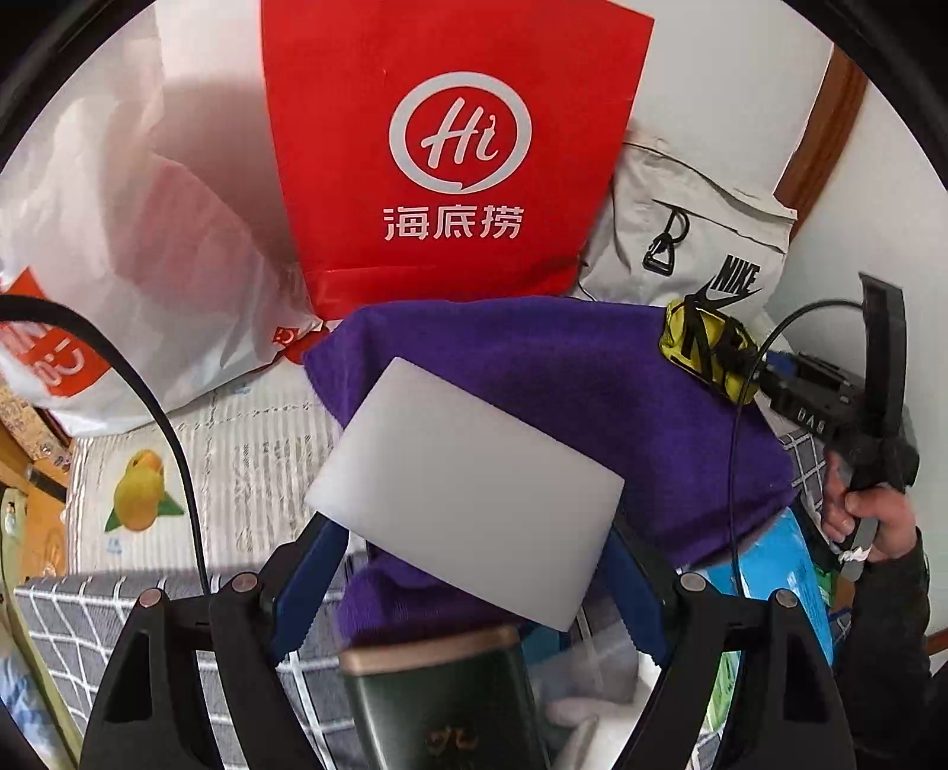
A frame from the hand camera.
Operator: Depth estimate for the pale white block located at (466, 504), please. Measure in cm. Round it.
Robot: 9 centimetres.
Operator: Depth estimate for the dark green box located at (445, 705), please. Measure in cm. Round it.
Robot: 11 centimetres.
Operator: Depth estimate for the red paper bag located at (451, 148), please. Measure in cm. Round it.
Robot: 18 centimetres.
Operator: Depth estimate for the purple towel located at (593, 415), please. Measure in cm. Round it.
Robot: 26 centimetres.
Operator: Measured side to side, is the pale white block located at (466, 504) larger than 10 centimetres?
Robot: no
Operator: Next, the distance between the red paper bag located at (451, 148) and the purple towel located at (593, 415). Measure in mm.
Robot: Just about 208 millimetres.
